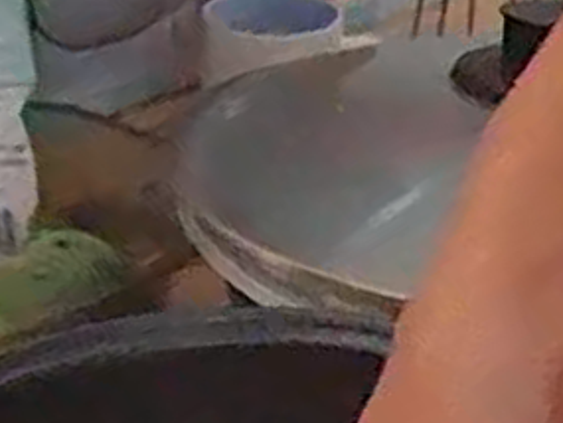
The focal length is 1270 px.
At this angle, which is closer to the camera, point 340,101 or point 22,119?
point 340,101

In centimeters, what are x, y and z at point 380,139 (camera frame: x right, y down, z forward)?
(4.3, -3.1, 55.6)

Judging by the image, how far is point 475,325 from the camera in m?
0.27

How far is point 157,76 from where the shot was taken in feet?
2.47

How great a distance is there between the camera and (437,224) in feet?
1.80

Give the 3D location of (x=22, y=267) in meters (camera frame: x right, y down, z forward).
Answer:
(-0.110, 0.024, 0.538)

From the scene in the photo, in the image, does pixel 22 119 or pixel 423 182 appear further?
pixel 22 119

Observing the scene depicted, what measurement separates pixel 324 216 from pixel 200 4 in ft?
0.74

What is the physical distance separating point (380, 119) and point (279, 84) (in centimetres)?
4.7

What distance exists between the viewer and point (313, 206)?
0.53 metres

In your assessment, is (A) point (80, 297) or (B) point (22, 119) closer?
(A) point (80, 297)

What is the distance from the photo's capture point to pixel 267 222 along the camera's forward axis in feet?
1.72

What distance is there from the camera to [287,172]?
20.91 inches

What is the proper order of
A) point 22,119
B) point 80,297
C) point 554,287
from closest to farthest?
point 554,287 → point 80,297 → point 22,119

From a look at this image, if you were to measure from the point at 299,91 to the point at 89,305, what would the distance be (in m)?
0.13

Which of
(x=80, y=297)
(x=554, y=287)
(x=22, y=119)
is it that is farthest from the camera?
(x=22, y=119)

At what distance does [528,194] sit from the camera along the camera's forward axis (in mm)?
280

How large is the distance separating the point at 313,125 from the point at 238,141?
0.04 meters

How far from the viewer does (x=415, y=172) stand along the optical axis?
1.797 feet

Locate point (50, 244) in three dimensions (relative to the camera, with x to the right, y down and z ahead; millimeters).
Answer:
(-100, 14, 547)

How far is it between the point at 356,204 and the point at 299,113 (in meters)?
0.05

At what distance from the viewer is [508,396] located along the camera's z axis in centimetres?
27.0

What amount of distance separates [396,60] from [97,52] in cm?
18.2
